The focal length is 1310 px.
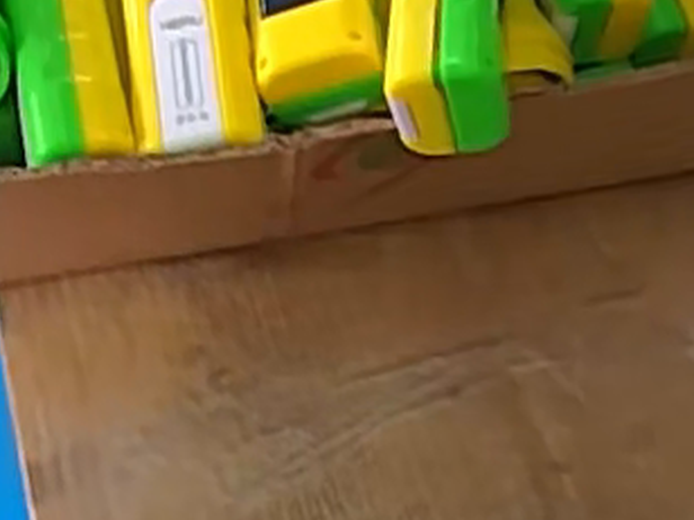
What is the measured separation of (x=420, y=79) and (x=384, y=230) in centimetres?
11.0

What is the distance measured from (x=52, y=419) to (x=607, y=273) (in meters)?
0.200

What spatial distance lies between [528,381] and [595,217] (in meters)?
0.075

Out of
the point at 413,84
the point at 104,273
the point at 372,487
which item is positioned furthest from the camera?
the point at 104,273

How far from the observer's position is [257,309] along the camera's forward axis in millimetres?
461

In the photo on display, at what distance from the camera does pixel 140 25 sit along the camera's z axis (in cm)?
43.3

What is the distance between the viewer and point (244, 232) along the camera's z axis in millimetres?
462

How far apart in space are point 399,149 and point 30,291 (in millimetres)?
144

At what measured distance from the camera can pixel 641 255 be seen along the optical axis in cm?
48.0

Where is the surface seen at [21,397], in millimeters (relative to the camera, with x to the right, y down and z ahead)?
(-110, 46, 445)

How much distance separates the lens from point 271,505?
0.422 m

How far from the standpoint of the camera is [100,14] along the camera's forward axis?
0.423m

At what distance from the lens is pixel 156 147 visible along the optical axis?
0.413m

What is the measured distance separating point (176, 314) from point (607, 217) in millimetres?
163

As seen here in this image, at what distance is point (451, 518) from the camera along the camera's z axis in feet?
1.373

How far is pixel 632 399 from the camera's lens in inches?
17.62

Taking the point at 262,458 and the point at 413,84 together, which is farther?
the point at 262,458

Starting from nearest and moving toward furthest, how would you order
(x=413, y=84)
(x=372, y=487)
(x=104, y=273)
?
(x=413, y=84)
(x=372, y=487)
(x=104, y=273)

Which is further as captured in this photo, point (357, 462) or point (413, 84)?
point (357, 462)

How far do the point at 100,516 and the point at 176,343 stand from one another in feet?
0.218

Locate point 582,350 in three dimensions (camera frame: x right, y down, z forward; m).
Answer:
(0.081, 0.031, 0.456)

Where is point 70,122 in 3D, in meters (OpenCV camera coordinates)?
(-0.087, -0.043, 0.406)

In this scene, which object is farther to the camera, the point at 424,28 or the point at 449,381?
the point at 449,381
